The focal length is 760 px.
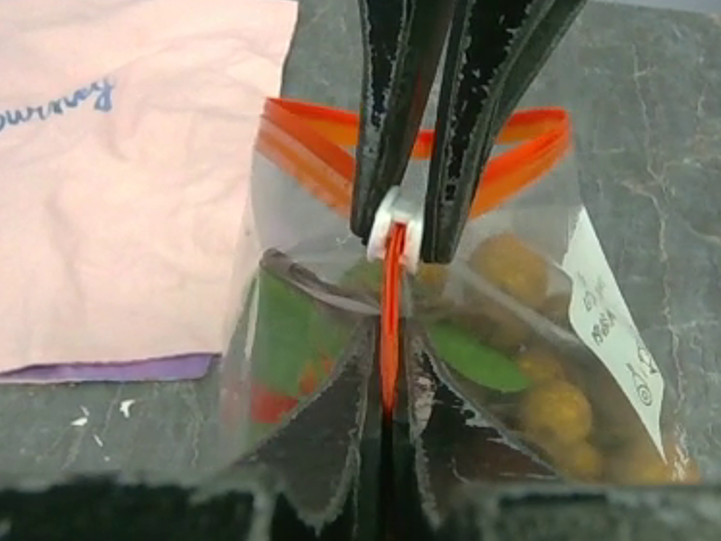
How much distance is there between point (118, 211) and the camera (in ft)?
1.680

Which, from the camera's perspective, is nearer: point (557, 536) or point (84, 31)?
point (557, 536)

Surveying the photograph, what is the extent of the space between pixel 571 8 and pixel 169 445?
12.93 inches

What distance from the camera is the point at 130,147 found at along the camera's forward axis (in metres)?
0.549

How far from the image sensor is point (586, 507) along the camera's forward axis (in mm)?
33

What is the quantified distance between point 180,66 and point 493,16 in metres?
0.549

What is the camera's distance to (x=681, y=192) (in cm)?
49.5

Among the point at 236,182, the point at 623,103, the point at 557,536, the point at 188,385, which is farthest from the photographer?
the point at 623,103

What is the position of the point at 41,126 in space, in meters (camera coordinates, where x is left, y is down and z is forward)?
(0.233, -0.106, 0.559)

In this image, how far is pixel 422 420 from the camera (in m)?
0.094

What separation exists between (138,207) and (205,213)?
1.90 inches

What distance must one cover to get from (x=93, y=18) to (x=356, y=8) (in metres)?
0.231

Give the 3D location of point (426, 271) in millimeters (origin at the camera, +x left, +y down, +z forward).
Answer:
(-15, 0, 169)

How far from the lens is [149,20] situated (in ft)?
2.158

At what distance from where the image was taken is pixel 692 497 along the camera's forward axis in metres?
0.033

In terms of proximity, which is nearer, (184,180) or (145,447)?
(145,447)

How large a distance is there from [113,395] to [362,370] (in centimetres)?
34.7

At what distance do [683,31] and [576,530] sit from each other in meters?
0.680

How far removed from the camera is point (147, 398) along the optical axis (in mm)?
427

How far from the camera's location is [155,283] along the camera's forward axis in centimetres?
47.4

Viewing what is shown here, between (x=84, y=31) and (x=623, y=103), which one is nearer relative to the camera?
(x=623, y=103)

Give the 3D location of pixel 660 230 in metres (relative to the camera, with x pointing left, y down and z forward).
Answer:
(-0.192, -0.025, 0.474)

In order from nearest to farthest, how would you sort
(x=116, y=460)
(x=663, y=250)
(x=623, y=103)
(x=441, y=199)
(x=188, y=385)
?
(x=441, y=199)
(x=116, y=460)
(x=188, y=385)
(x=663, y=250)
(x=623, y=103)
